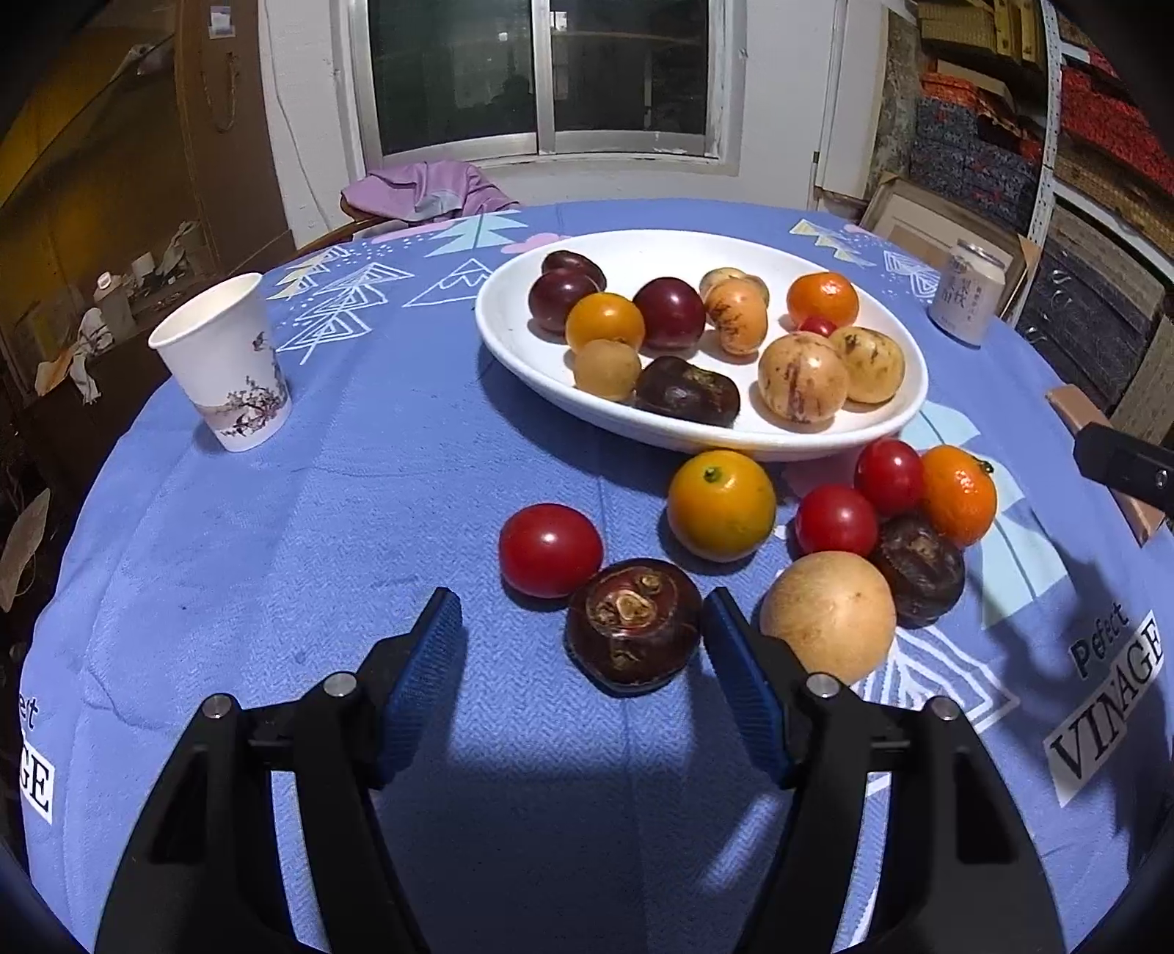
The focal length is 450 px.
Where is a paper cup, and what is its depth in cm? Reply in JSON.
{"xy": [224, 359], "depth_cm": 16.5}
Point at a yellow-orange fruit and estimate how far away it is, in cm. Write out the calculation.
Pixel: (721, 505)
Edges: (713, 561), (730, 450)
Size in the image = √((730 − 713)² + (561 − 450)²) = 112 px
Physical size ≈ 3.6 cm
Depth = focal length × physical size ÷ size in the image = 450 × 3.6 ÷ 112 = 14.5 cm
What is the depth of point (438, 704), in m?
0.120
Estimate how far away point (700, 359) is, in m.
0.227
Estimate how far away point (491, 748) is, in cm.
11.2
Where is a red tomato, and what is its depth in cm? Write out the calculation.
Pixel: (551, 549)
Edges: (497, 551), (603, 551)
Size in the image = 603 − 497 = 106 px
Physical size ≈ 3.2 cm
Depth = focal length × physical size ÷ size in the image = 450 × 3.2 ÷ 106 = 13.6 cm
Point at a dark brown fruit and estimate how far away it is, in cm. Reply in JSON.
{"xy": [633, 624], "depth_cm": 11.7}
